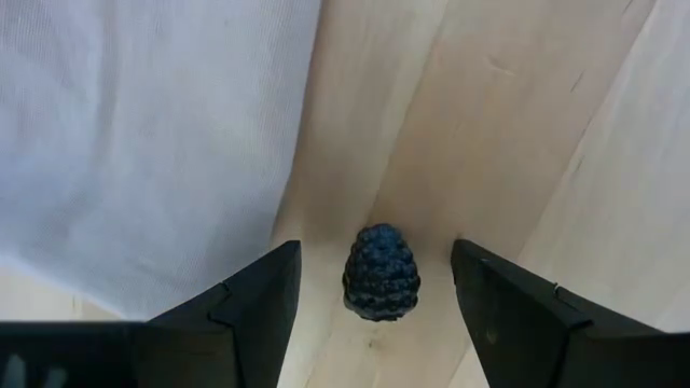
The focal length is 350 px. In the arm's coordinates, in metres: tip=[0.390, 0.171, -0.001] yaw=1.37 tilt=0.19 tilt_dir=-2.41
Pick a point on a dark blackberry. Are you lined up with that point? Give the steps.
Dark blackberry: pixel (380, 273)
Spot straight below the gripper: (380, 258)
Gap right in the image ≈ 0.001 m
Gap up in the image ≈ 0.002 m
Image right, in the arm's axes = (cos(yaw), sin(yaw)) = (cos(1.37), sin(1.37)) = (0.199, 0.980)
Image up, in the arm's axes = (-sin(yaw), cos(yaw)) = (-0.980, 0.199)
Move = gap right × image right + gap up × image up = 0.001 × (0.199, 0.980) + 0.002 × (-0.980, 0.199) = (-0.002, 0.001) m
Target = tip + move = (0.390, 0.171) + (-0.002, 0.001) = (0.388, 0.172) m
Length of the move = √((-0.002)² + 0.001²) = 0.002 m
Lined up (within 0.02 m)? 0.002 < 0.02, so yes
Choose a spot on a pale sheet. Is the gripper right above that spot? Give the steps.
Pale sheet: pixel (152, 129)
Spot straight below the gripper: (380, 258)
Gap right in the image ≈ -0.060 m
Gap up in the image ≈ 0.041 m
Image right, in the arm's axes = (cos(yaw), sin(yaw)) = (cos(1.37), sin(1.37)) = (0.199, 0.980)
Image up, in the arm's axes = (-sin(yaw), cos(yaw)) = (-0.980, 0.199)
Move = gap right × image right + gap up × image up = -0.060 × (0.199, 0.980) + 0.041 × (-0.980, 0.199) = (-0.052, -0.051) m
Target = tip + move = (0.390, 0.171) + (-0.052, -0.051) = (0.338, 0.120) m
Length of the move = √((-0.052)² + (-0.051)²) = 0.073 m
Lined up (within 0.02 m)? 0.073 ≥ 0.02, so no
